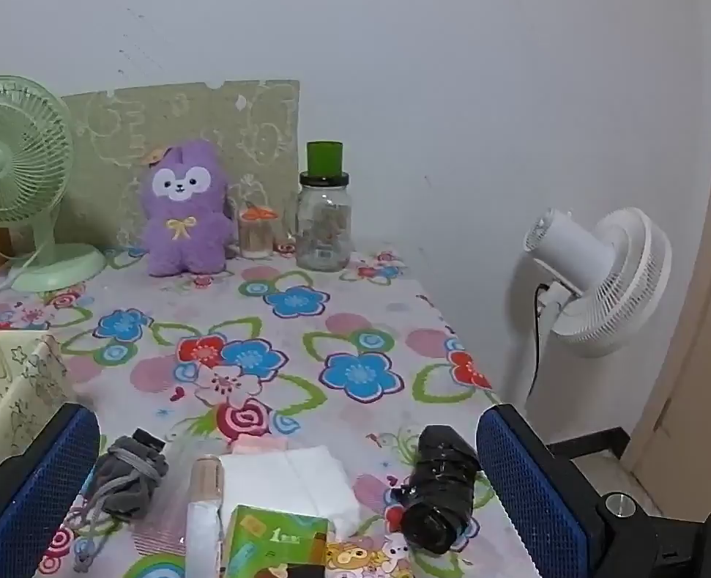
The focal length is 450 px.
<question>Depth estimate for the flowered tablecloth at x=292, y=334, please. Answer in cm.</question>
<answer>49.7 centimeters.</answer>
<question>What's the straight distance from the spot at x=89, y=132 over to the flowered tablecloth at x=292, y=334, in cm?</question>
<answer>51.6 centimeters.</answer>
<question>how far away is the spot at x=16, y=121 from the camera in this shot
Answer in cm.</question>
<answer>42.4 centimeters.</answer>
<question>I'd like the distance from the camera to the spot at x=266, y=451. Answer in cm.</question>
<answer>32.0 centimeters.</answer>
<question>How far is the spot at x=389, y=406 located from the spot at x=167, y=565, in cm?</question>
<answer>23.1 centimeters.</answer>
